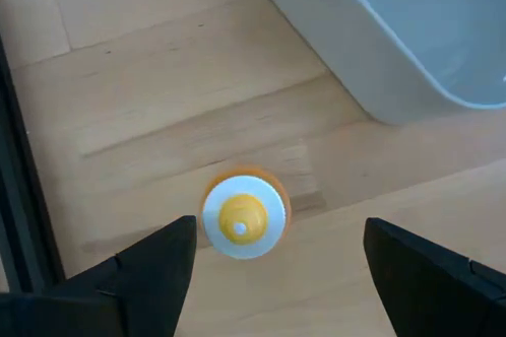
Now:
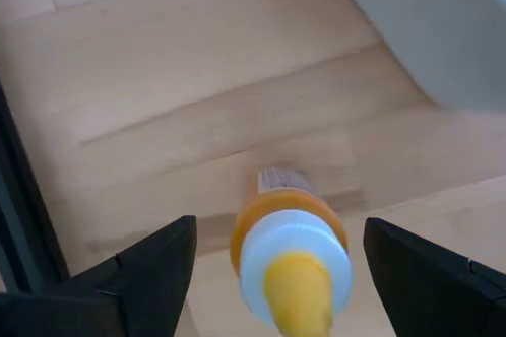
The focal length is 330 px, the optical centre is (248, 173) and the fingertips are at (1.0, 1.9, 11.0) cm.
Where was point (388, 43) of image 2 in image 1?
[333, 71]
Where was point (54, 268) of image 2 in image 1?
[51, 268]
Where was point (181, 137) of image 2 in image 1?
[168, 150]
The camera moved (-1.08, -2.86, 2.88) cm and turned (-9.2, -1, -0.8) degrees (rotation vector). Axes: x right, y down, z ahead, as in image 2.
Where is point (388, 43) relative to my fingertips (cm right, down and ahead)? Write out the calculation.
In image 1: (333, 71)
Lens distortion: small
Without the rotation = (333, 71) rotated by (9.2, 1, 0.8) degrees = (347, 10)
Parallax in x = 347 - 388 = -41 px
Pixels from centre = 347 - 248 = 99 px
Depth = (focal length × move right - pixels from centre × move ahead) / parallax = (330 × (-1.08) - 99 × 2.88) / (-41) = (-356.4 - 285.12) / (-41) = -641.52 / (-41) = 15.6 cm
Right of the camera = (x - centre x) × depth / focal length = (388 - 248) × 15.6 / 330 = 6.6 cm
Down from the camera = (y - centre y) × depth / focal length = (43 - 173) × 15.6 / 330 = -6.1 cm
From the fingertips = (right, down, depth) - fingertips = (6.6, -6.1, 15.6) - (1.0, 1.9, 11.0) = (5.6, -8.0, 4.6) cm
Would closing now pinch that exact spot? no
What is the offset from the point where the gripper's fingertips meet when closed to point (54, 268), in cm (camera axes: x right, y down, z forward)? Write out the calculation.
In image 1: (51, 268)
Lens distortion: small
Without the rotation = (51, 268) rotated by (9.2, 1, 0.8) degrees = (64, 209)
Parallax in y = 209 - 268 = -59 px
Pixels from centre = 209 - 173 = 36 px
Depth = (focal length × move down - pixels from centre × move ahead) / parallax = (330 × (-2.86) - 36 × 2.88) / (-59) = (-943.8 - 103.68) / (-59) = -1047.48 / (-59) = 17.8 cm
Right of the camera ≈ -10.6 cm
Down from the camera ≈ 5.2 cm
From the fingertips = (right, down, depth) - fingertips = (-10.6, 5.2, 17.8) - (1.0, 1.9, 11.0) = (-11.6, 3.3, 6.8) cm
Would closing now pinch that exact spot? no
